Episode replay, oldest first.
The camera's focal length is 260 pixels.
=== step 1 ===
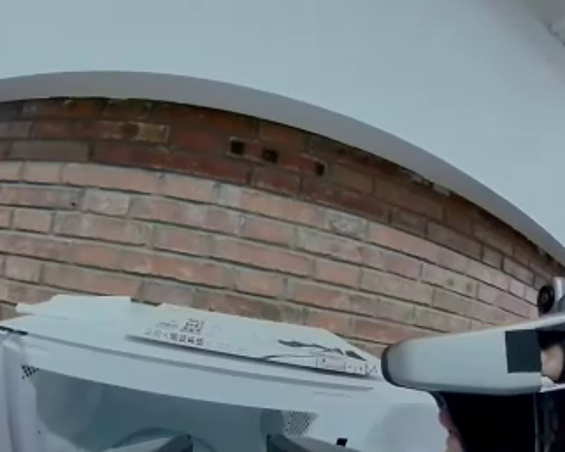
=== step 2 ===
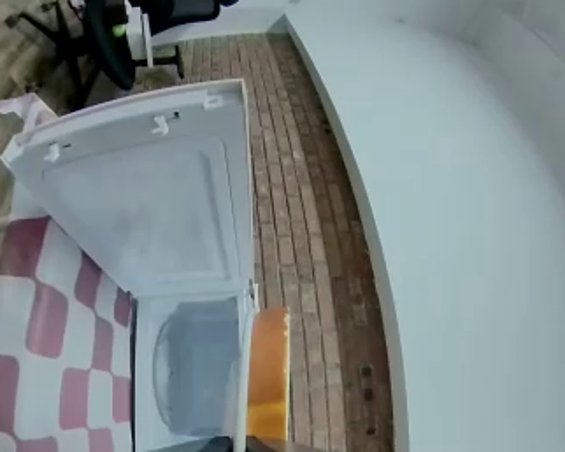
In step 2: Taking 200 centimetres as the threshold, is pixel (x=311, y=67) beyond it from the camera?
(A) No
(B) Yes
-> A
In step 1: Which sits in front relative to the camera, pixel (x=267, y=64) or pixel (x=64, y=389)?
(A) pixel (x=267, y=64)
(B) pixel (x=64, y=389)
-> B
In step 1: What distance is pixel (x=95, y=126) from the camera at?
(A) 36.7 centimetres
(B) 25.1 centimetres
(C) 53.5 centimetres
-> C
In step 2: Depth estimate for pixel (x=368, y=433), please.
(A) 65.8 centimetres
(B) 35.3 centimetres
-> A
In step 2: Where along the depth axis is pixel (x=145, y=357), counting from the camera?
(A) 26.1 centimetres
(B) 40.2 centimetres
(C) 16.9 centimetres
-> B
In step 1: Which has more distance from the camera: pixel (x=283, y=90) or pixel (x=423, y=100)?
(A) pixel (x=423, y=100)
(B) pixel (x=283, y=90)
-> A
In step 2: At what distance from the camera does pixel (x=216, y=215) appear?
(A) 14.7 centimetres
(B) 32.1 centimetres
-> B
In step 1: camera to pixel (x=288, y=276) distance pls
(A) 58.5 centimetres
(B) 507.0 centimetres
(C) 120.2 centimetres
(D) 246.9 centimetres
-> A
